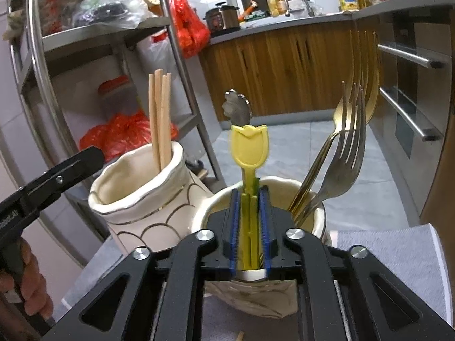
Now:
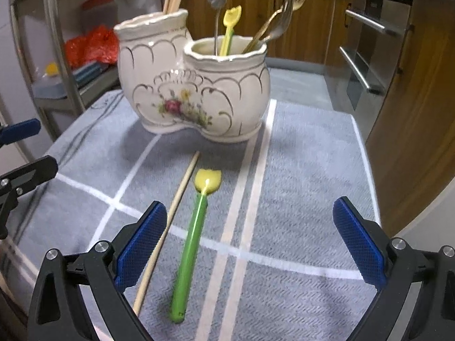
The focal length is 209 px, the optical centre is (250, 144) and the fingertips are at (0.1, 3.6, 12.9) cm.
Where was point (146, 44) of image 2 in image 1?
[131, 231]
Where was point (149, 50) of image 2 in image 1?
[138, 238]
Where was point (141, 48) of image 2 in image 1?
[126, 236]
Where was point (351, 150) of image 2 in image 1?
[432, 288]
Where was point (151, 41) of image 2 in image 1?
[137, 227]
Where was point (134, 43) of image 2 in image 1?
[116, 227]
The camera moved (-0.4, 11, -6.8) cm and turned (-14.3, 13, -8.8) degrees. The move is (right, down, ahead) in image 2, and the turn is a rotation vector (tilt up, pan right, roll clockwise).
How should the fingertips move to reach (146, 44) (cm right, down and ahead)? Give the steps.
Same point in image 1: (131, 231)
Lens distortion: too large to triangulate
Estimated depth ~ 16.2 cm
Right of the camera ~ -9.8 cm
Down from the camera ~ -9.4 cm
Offset = (right, down, depth) - fingertips = (-9.8, -9.4, 16.2) - (0.1, 3.6, 12.9) = (-9.9, -13.0, 3.3) cm
Between the fingers? no
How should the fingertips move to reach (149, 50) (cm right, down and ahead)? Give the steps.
Same point in image 1: (138, 238)
Lens distortion: too large to triangulate
Estimated depth ~ 16.4 cm
Right of the camera ~ -9.5 cm
Down from the camera ~ -8.8 cm
Offset = (right, down, depth) - fingertips = (-9.5, -8.8, 16.4) - (0.1, 3.6, 12.9) = (-9.6, -12.4, 3.5) cm
Between the fingers? no
